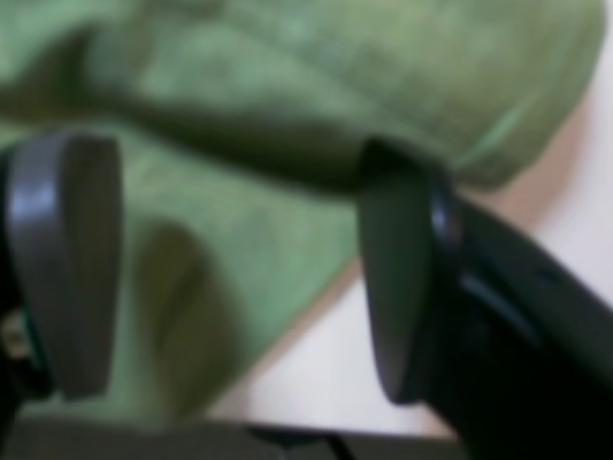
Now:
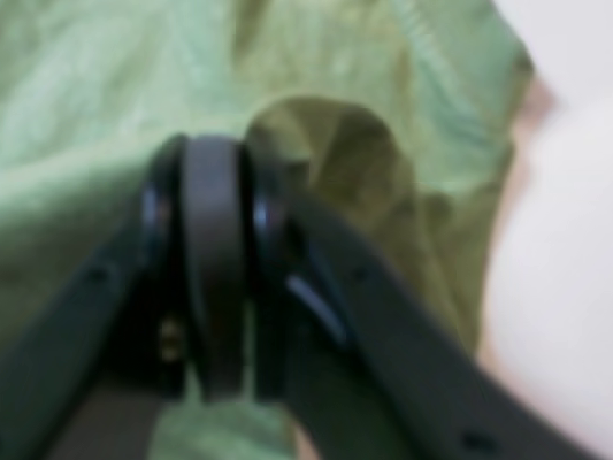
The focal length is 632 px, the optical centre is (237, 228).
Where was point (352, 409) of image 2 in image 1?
on the gripper
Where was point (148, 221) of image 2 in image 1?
on the gripper
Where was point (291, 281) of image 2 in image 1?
on the gripper
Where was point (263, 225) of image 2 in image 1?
on the gripper
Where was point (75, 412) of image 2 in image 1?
on the gripper
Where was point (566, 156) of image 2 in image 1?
out of view
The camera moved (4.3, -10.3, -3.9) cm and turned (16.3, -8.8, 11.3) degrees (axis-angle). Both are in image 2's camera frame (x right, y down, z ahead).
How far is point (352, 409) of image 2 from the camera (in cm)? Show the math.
Match in image 1: it moves with the camera, so can't triangulate
Depth by eye ≈ 7.5 cm
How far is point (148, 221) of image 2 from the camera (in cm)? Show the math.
Match in image 1: it moves with the camera, so can't triangulate
Depth by eye ≈ 9.4 cm
